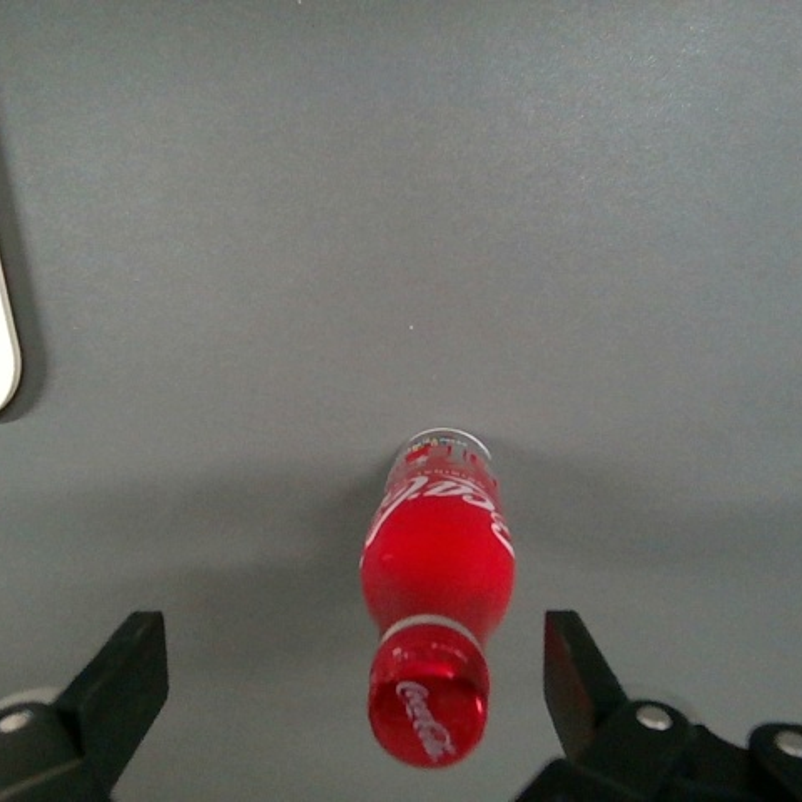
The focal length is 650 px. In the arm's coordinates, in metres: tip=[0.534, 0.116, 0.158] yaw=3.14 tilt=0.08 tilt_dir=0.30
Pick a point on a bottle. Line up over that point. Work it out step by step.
Bottle: pixel (438, 555)
Where the gripper would land: (366, 558)
Gap right in the image ~ 0.022 m
Gap up in the image ~ 0.005 m
Image right, in the arm's axes = (cos(yaw), sin(yaw)) = (cos(3.14), sin(3.14)) = (-1.000, 0.002)
Image up, in the arm's axes = (-sin(yaw), cos(yaw)) = (-0.002, -1.000)
Move = gap right * image right + gap up * image up = 0.022 * (-1.000, 0.002) + 0.005 * (-0.002, -1.000) = (-0.022, -0.005) m
New position = tip + move = (0.534, 0.116) + (-0.022, -0.005) = (0.512, 0.111) m
Length of the move = sqrt((-0.022)**2 + (-0.005)**2) = 0.023 m
Lined up before moving (within 0.02 m)? 0.023 >= 0.02, so no
